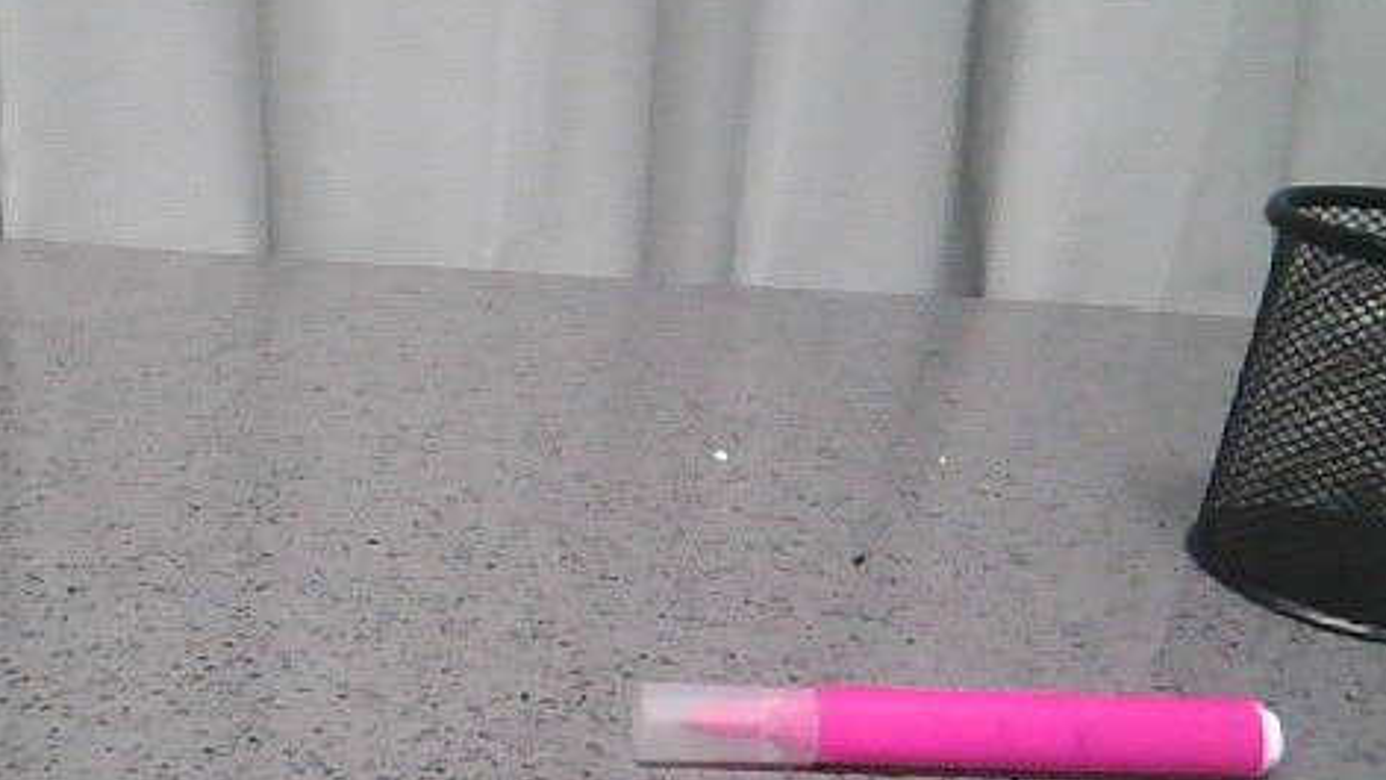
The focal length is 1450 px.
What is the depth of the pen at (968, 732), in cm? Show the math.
Real size ~ 13.2 cm
Edges: (633, 723), (1283, 741)
Size in pixels = sqrt((1283 - 633)**2 + (741 - 723)**2) = 650 px
Distance from the camera = focal length * real size / size in pixels = 1450 * 13.2 / 650 = 29.4 cm
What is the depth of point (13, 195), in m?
0.587
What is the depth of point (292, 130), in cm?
61.6
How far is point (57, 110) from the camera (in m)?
0.572
